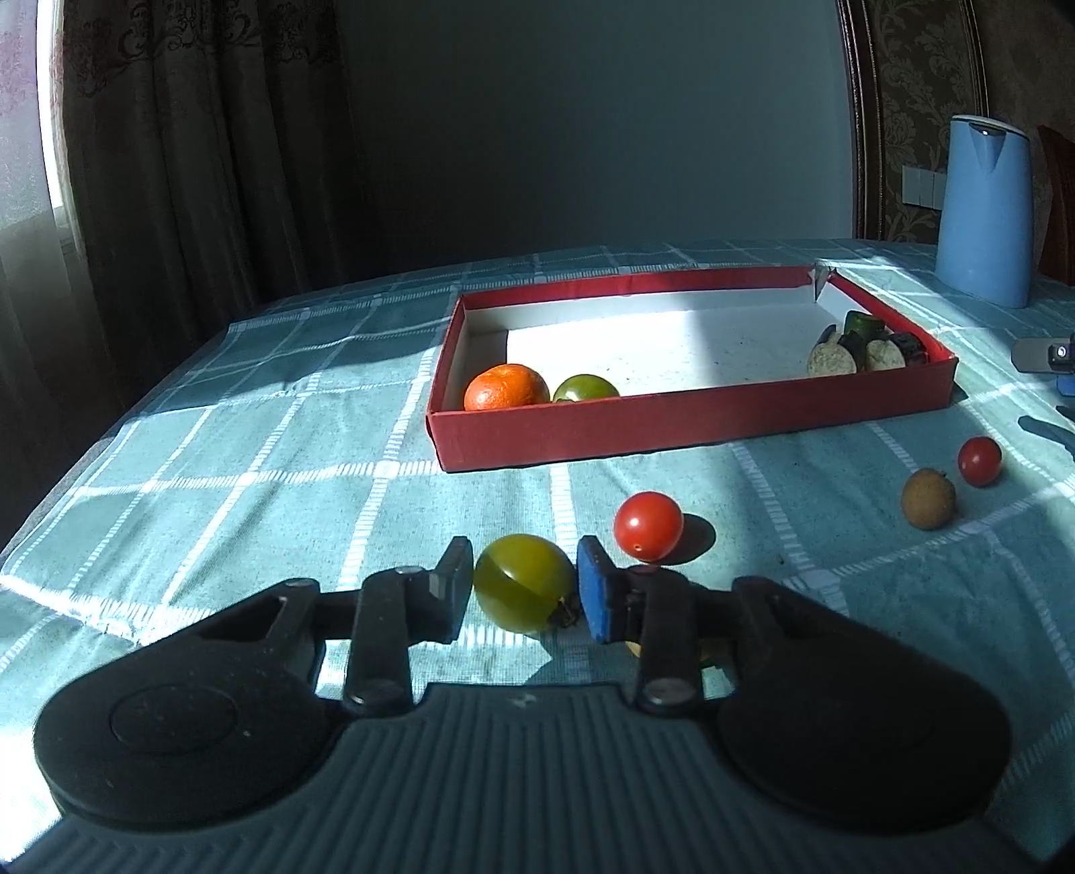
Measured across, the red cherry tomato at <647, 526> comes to 2.6 cm.
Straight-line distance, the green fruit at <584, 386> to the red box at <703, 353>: 12.8 cm.
